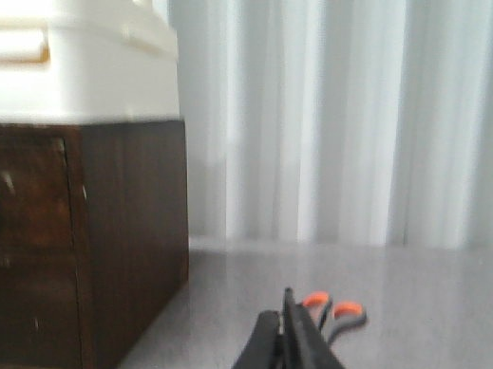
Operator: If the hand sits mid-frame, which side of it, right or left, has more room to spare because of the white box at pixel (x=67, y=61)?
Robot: right
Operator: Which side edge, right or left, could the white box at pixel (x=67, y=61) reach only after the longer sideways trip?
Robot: right
